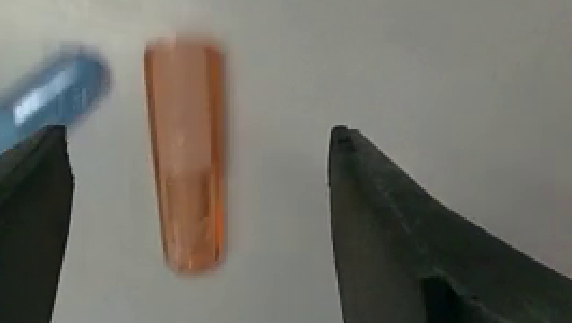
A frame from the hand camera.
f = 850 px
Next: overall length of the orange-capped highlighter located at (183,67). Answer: ~8.5 centimetres
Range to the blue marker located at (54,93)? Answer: ~30.9 centimetres
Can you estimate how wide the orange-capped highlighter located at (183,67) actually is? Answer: ~2.6 centimetres
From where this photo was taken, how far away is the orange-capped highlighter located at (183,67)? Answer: ~30.6 centimetres
